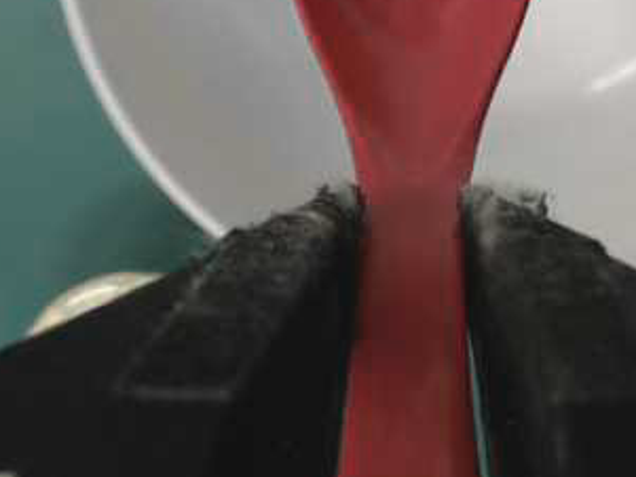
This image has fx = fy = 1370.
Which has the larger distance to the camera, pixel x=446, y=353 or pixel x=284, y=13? pixel x=284, y=13
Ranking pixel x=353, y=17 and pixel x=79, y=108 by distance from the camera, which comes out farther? pixel x=79, y=108
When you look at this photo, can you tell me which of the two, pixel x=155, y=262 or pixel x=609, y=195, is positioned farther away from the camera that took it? pixel x=155, y=262
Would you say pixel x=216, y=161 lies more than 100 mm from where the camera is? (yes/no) Yes
